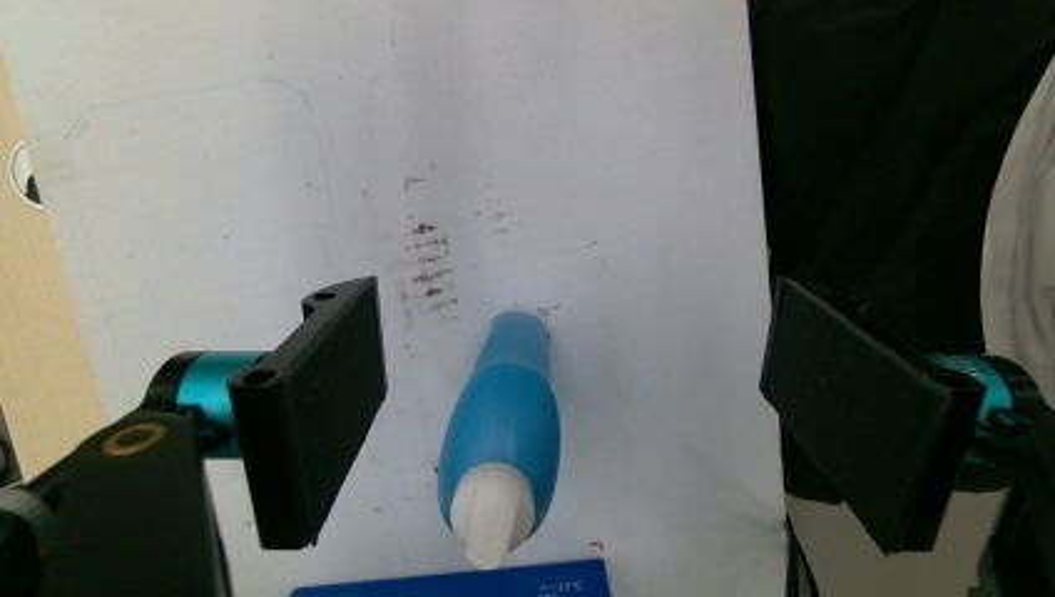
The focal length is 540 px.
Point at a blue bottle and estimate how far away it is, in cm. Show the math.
Location: (498, 458)
Endpoints: (448, 430), (558, 452)
Apparent size = sqrt((558 - 448)^2 + (452 - 430)^2) = 112 px
Real size: about 4.9 cm
Distance = focal length * real size / apparent size = 540 * 4.9 / 112 = 23.6 cm
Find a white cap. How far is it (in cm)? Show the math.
Location: (493, 506)
Endpoints: (451, 516), (533, 516)
Apparent size = 533 - 451 = 82 px
Real size: about 3.2 cm
Distance = focal length * real size / apparent size = 540 * 3.2 / 82 = 21.1 cm
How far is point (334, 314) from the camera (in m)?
0.09
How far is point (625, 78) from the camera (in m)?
0.36
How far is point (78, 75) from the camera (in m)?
0.37
